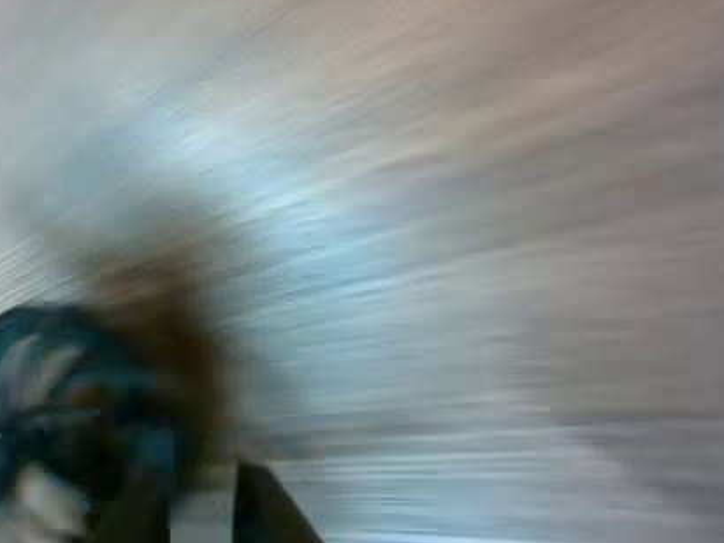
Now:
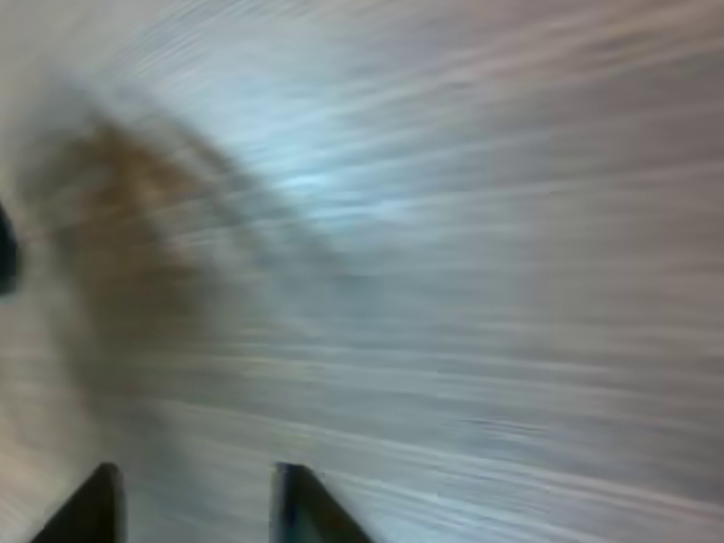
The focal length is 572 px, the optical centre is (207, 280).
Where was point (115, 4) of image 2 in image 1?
[16, 150]
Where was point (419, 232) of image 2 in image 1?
[304, 335]
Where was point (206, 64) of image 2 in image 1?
[102, 199]
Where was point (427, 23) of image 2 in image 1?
[280, 157]
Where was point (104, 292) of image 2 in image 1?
hidden
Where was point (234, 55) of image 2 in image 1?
[126, 190]
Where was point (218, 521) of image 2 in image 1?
out of view
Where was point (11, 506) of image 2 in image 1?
out of view
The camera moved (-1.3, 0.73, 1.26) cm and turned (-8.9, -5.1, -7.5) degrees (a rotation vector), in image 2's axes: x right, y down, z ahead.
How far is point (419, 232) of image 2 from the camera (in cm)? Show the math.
Match in image 1: (304, 335)
Lens distortion: small
Without the rotation = (304, 335) rotated by (8.9, 5.1, 7.5) degrees = (354, 262)
Shift in x = 354 − 419 = -65 px
Pixels from centre = 354 − 207 = 147 px
Depth = (focal length × move right − pixels from centre × move ahead) ÷ shift = (572 × (-1.3) − 147 × 1.26) ÷ (-65) = (-743.6 − 185.22) ÷ (-65) = -928.82 ÷ (-65) = 14.3 cm
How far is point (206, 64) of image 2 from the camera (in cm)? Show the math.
Match in image 1: (102, 199)
Lens distortion: small
Without the rotation = (102, 199) rotated by (8.9, 5.1, 7.5) degrees = (169, 97)
Shift in x = 169 − 206 = -37 px
Pixels from centre = 169 − 207 = -38 px
Depth = (focal length × move right − pixels from centre × move ahead) ÷ shift = (572 × (-1.3) − (-38) × 1.26) ÷ (-37) = (-743.6 − (-47.88)) ÷ (-37) = -695.72 ÷ (-37) = 18.8 cm
